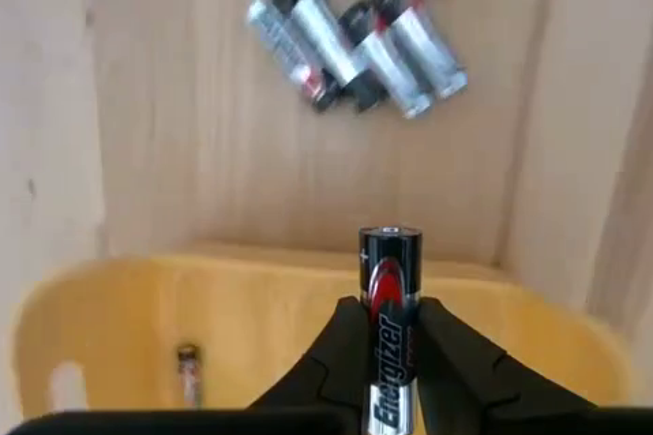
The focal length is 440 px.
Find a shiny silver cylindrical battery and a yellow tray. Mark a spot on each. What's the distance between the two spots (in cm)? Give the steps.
Shiny silver cylindrical battery: pixel (419, 38), depth ≈ 17.3 cm
Yellow tray: pixel (240, 299), depth ≈ 22.1 cm
Difference in the image plane ≈ 13.5 cm
Depth difference = 22.1 − 17.3 = 4.8 cm
Total distance = √(difference in the image plane² + depth difference²) = √(13.5² + 4.8²) = 14.3 cm
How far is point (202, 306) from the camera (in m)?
0.223
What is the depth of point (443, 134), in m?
0.192
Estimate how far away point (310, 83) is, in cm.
18.0
